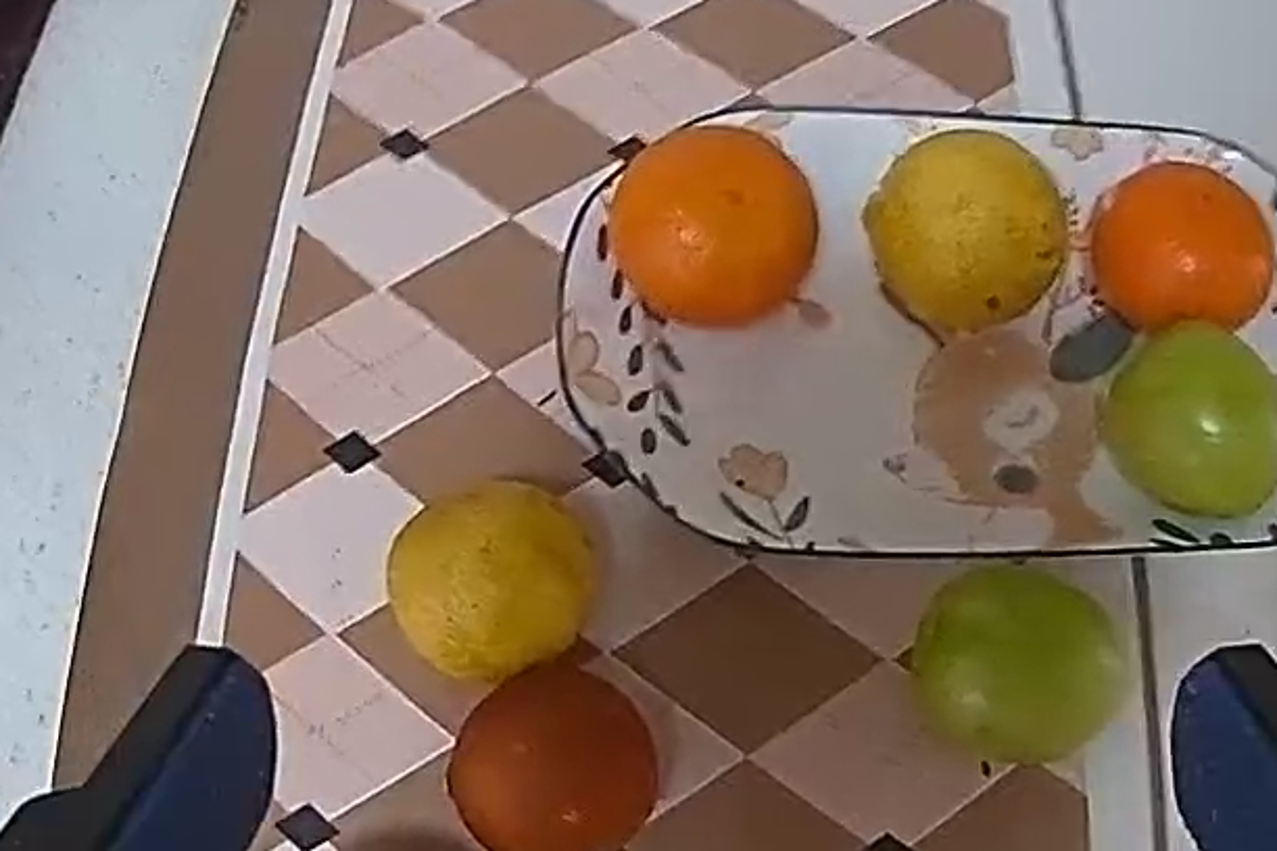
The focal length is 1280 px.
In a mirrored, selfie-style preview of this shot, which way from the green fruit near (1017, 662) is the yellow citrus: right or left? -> right
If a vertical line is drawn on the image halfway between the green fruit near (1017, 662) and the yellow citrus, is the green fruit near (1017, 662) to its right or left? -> right
